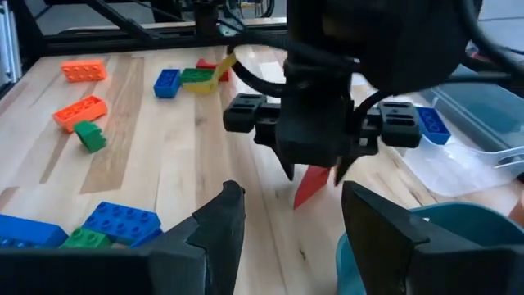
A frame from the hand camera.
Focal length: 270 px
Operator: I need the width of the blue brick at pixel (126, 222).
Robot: 3.4 cm
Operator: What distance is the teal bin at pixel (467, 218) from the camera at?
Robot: 21.5 cm
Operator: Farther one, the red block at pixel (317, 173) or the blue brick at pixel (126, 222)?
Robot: the red block
